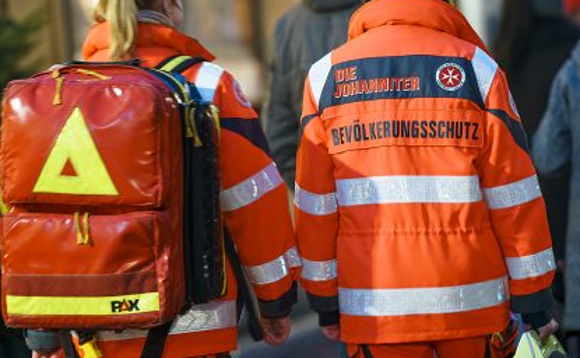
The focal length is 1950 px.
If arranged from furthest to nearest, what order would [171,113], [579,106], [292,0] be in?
[292,0] > [579,106] > [171,113]

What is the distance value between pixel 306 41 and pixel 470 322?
1793 millimetres

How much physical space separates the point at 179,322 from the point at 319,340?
6.15 meters

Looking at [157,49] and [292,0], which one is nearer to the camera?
[157,49]

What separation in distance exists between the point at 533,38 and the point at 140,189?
419 centimetres

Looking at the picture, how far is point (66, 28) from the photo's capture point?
11.9 metres

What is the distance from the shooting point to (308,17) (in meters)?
6.49

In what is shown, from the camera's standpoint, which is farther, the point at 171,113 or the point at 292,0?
the point at 292,0

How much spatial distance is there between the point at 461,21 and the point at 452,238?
596 millimetres

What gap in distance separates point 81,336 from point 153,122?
61 centimetres

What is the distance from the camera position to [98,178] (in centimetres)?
464

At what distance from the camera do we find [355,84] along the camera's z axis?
4.98 meters

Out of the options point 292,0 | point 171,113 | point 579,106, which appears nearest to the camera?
point 171,113

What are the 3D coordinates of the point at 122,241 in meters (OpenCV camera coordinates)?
(-0.40, 0.15, 4.65)

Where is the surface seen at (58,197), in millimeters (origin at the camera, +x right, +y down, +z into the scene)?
(-555, 45, 4680)

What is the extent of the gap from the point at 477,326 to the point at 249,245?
0.61m

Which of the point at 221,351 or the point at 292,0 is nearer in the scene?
the point at 221,351

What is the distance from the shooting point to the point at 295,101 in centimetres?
652

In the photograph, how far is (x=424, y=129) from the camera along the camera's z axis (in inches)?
193

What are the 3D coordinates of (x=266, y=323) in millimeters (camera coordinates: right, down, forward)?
(-62, 376, 5077)

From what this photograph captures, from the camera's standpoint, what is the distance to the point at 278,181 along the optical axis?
16.4 feet

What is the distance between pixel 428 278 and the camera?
191 inches

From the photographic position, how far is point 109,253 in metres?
4.66
